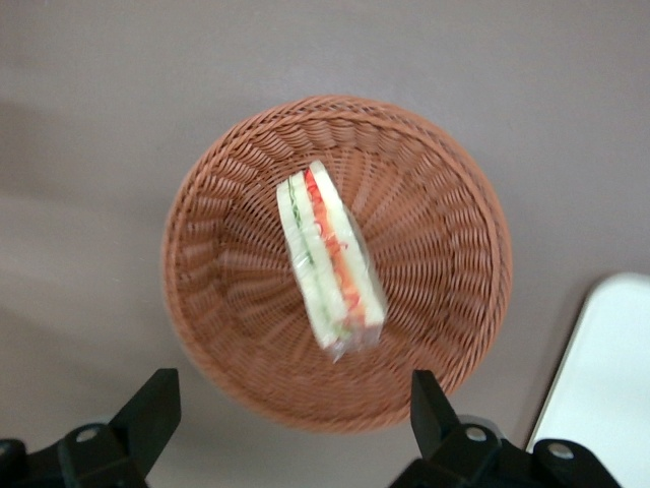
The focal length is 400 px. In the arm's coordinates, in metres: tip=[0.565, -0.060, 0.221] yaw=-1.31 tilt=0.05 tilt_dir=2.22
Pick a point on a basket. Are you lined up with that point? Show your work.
Basket: pixel (447, 194)
Where the gripper would land: (316, 295)
Offset right in the picture ≈ 0.107 m
Offset up in the picture ≈ 0.064 m
Picture right, in the arm's axes = (cos(yaw), sin(yaw)) = (cos(-1.31), sin(-1.31)) = (0.258, -0.966)
Picture up, in the arm's axes = (-sin(yaw), cos(yaw)) = (0.966, 0.258)
Move = offset right × picture right + offset up × picture up = 0.107 × (0.258, -0.966) + 0.064 × (0.966, 0.258) = (0.089, -0.087) m
New position = tip + move = (0.565, -0.060) + (0.089, -0.087) = (0.654, -0.147) m
Length of the move = √(0.089² + (-0.087)²) = 0.124 m
Lined up (within 0.02 m)? 0.124 ≥ 0.02, so no
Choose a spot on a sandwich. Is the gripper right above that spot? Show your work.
Sandwich: pixel (328, 260)
Where the gripper would land: (316, 295)
Offset right in the picture ≈ 0.008 m
Offset up in the picture ≈ 0.022 m
Picture right, in the arm's axes = (cos(yaw), sin(yaw)) = (cos(-1.31), sin(-1.31)) = (0.258, -0.966)
Picture up, in the arm's axes = (-sin(yaw), cos(yaw)) = (0.966, 0.258)
Move = offset right × picture right + offset up × picture up = 0.008 × (0.258, -0.966) + 0.022 × (0.966, 0.258) = (0.023, -0.002) m
New position = tip + move = (0.565, -0.060) + (0.023, -0.002) = (0.588, -0.062) m
Length of the move = √(0.023² + (-0.002)²) = 0.023 m
Lined up (within 0.02 m)? 0.023 ≥ 0.02, so no
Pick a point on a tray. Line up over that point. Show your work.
Tray: pixel (609, 375)
Where the gripper would land: (316, 295)
Offset right in the picture ≈ 0.285 m
Offset up in the picture ≈ -0.119 m
Picture right, in the arm's axes = (cos(yaw), sin(yaw)) = (cos(-1.31), sin(-1.31)) = (0.258, -0.966)
Picture up, in the arm's axes = (-sin(yaw), cos(yaw)) = (0.966, 0.258)
Move = offset right × picture right + offset up × picture up = 0.285 × (0.258, -0.966) + (-0.119) × (0.966, 0.258) = (-0.041, -0.306) m
New position = tip + move = (0.565, -0.060) + (-0.041, -0.306) = (0.524, -0.366) m
Length of the move = √((-0.041)² + (-0.306)²) = 0.309 m
Already lined up (within 0.02 m)? 0.309 ≥ 0.02, so no
